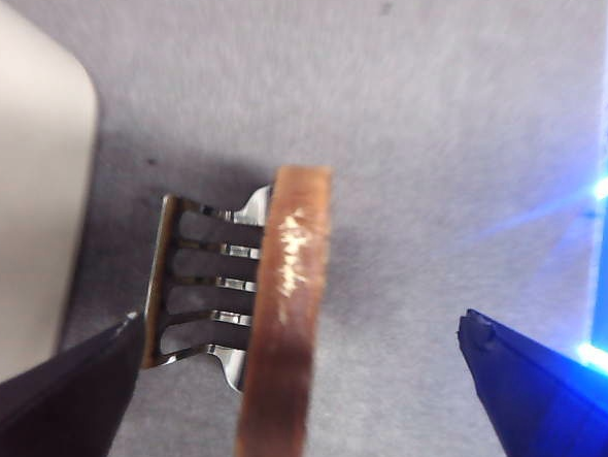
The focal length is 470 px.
Depth to the spot at (326, 334), please.
10.4 inches.
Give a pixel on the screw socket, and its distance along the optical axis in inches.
I can't see the screw socket here.
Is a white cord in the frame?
No.
How much distance separates the camera from the spot at (594, 207)?
10.0 inches.
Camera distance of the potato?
This image doesn't seem to have a potato in it.
What is the distance between the camera and the rack?
10.9 inches.
